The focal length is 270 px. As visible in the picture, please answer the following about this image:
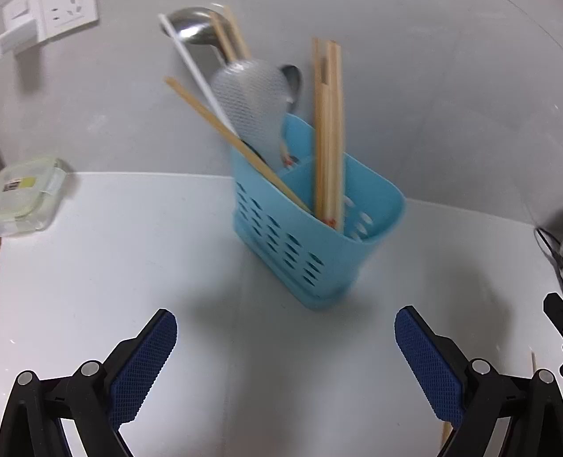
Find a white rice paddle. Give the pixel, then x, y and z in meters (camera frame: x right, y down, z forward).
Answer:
[253, 103], at (-0.023, -0.104, 0.210)

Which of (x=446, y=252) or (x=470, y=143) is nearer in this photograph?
(x=470, y=143)

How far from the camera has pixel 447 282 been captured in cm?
31.6

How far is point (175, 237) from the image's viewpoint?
317 mm

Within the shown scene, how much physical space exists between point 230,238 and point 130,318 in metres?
0.152

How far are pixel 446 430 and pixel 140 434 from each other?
327mm

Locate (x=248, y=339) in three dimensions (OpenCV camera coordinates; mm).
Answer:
(-33, 111, 256)

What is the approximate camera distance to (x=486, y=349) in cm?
26.0

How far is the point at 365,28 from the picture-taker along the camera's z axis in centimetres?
20.3

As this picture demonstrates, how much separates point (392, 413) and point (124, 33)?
19.42 inches

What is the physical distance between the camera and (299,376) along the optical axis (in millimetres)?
239

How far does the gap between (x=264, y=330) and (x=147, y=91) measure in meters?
0.303

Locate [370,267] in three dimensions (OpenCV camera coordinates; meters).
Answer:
(0.109, 0.047, 0.319)

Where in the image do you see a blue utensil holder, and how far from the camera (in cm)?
(317,231), 19.2 cm

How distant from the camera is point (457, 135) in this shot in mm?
290

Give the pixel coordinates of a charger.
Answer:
(17,35)

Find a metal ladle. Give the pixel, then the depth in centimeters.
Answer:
[194,31], 16.9 centimeters

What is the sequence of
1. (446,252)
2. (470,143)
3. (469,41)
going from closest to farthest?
(469,41) → (470,143) → (446,252)

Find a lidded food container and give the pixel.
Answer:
(20, 198)

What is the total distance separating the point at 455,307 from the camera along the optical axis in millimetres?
295

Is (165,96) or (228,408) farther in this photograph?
(165,96)

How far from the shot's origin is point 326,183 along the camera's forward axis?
0.237m
